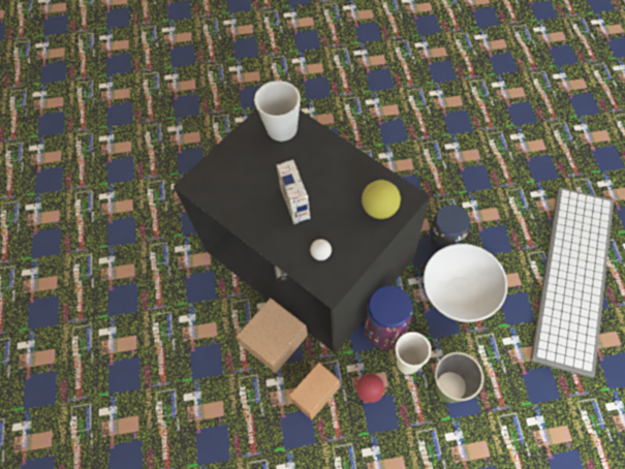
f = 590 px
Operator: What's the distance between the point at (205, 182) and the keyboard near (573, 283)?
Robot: Roughly 0.81 m.
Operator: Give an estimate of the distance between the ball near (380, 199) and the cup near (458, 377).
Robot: Roughly 0.44 m.
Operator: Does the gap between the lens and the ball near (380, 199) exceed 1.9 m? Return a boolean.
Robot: False
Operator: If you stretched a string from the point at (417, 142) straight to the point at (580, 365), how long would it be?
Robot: Roughly 0.64 m.
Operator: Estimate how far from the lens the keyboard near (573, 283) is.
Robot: Roughly 1.25 m.
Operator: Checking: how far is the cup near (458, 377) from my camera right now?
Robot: Roughly 1.19 m.
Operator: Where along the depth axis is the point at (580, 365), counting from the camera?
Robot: Roughly 1.17 m.
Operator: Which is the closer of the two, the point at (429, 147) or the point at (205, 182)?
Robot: The point at (205, 182).
